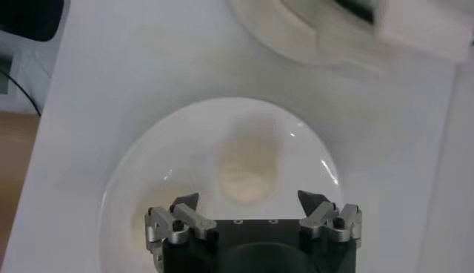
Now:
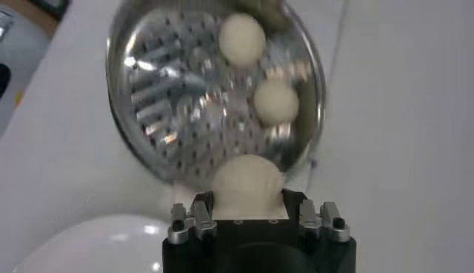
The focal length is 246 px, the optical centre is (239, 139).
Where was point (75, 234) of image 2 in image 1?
[184, 127]
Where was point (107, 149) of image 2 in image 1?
[205, 19]
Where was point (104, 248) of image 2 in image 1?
[218, 148]
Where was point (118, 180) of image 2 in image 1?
[224, 62]
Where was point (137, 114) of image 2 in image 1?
out of view
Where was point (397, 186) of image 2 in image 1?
out of view
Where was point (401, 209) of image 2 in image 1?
out of view
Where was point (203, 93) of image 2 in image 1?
out of view
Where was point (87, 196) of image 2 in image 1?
[189, 83]
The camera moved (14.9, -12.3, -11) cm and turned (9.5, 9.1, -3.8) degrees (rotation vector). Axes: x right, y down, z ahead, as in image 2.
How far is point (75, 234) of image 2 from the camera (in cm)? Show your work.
Match in image 1: (184, 127)
Lens distortion: small
Corrected for the turn = (184, 127) rotated by (-9.5, -9.1, 3.8) degrees = (140, 163)
Shift in y = 163 - 234 = -71 px
Pixels from centre = 163 - 139 = 24 px
Depth = (focal length · move down - pixels from centre · move ahead) / shift = (246 · (-12.3) - 24 · (-11)) / (-71) = (-3025.8 - (-264)) / (-71) = -2761.8 / (-71) = 38.9 cm
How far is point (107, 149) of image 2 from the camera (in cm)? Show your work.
Match in image 1: (205, 19)
Lens distortion: small
Corrected for the turn = (205, 19) rotated by (-9.5, -9.1, 3.8) degrees = (174, 60)
Shift in y = 60 - 149 = -89 px
Pixels from centre = 60 - 139 = -79 px
Depth = (focal length · move down - pixels from centre · move ahead) / shift = (246 · (-12.3) - (-79) · (-11)) / (-89) = (-3025.8 - 869) / (-89) = -3894.8 / (-89) = 43.8 cm
